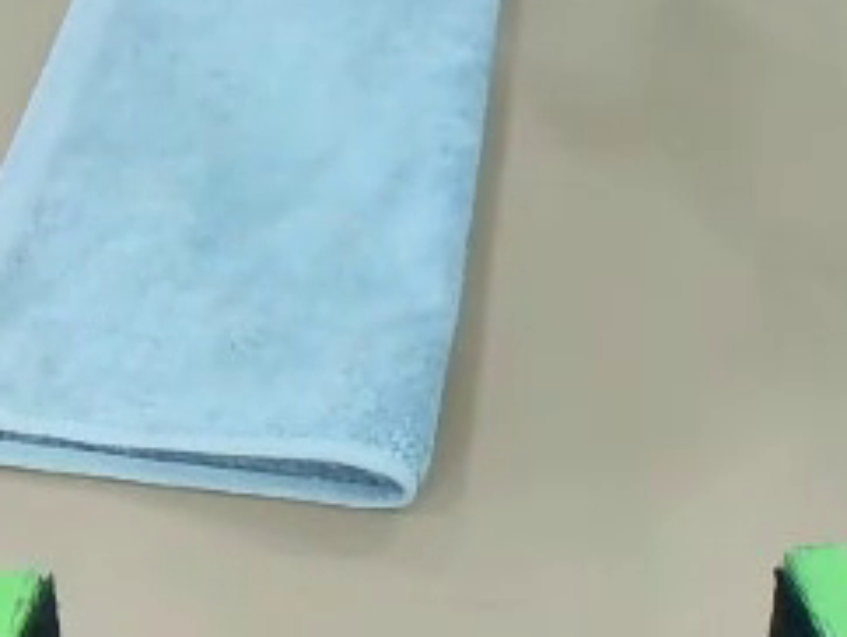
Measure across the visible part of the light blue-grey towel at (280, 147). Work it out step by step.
True span ≈ 17.4 cm
Opposite edges: (27, 112), (474, 174)
Apparent span = √((474 − 27)² + (174 − 112)²) = 451 px
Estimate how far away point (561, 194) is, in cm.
46.3
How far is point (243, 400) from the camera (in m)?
0.407
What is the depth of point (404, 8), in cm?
51.8
